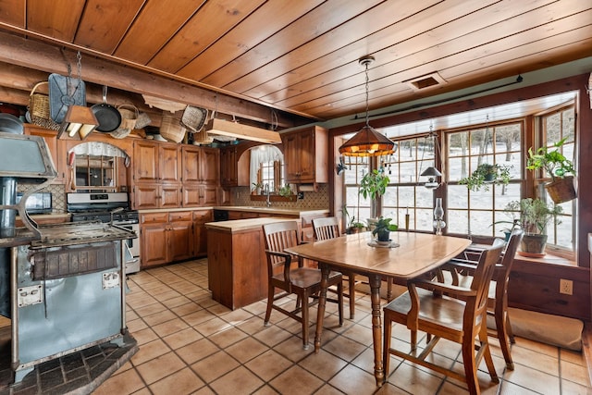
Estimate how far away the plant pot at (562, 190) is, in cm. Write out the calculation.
Opposite edges: (547, 192), (575, 187)
Actual span ≈ 23.9 cm
Apparent span = √((575 - 547)² + (192 - 187)²) = 28 px
Focal length ≈ 280 px
Depth = focal length × actual span / apparent span = 280 × 23.9 / 28 = 239.0 cm
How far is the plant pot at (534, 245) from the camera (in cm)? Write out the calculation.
Opposite edges: (520, 245), (545, 245)
Actual span ≈ 25.0 cm
Apparent span = 545 - 520 = 25 px
Depth = focal length × actual span / apparent span = 280 × 25.0 / 25 = 280.0 cm
